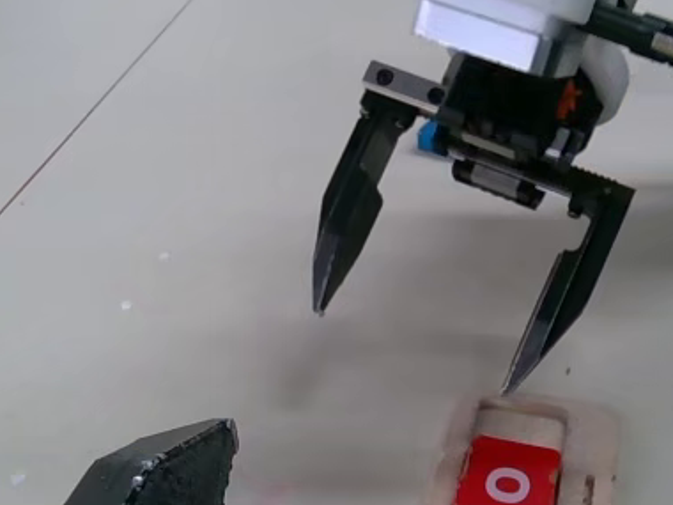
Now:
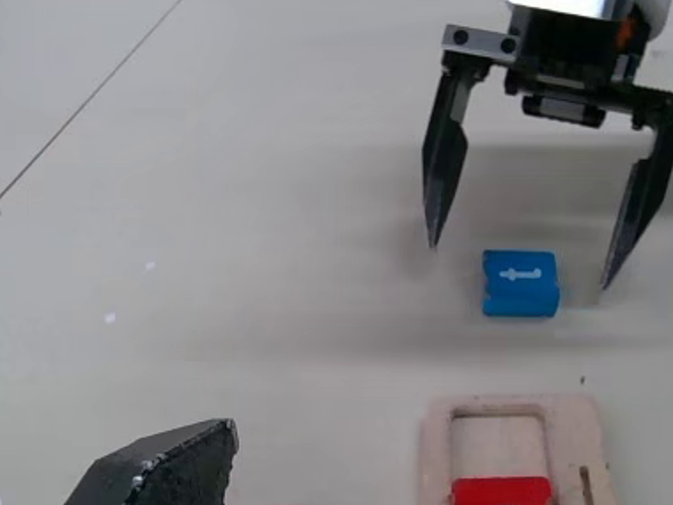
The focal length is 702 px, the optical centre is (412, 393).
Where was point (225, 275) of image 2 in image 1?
[234, 267]
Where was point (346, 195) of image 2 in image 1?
hidden
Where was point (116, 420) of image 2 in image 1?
[129, 404]
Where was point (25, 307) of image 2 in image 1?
[45, 295]
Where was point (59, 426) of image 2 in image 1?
[76, 408]
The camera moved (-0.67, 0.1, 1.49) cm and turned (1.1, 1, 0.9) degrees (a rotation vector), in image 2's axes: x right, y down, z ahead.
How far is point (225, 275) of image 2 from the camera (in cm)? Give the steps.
In image 1: (234, 267)
Lens distortion: small
Without the rotation = (234, 267) rotated by (-1.1, -1, -0.9) degrees = (220, 283)
Parallax in y = 283 - 275 = 8 px, too small to triangulate
Depth: about 29.6 cm
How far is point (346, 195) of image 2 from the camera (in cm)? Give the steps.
In image 1: hidden, so can't triangulate
Depth: about 33.1 cm
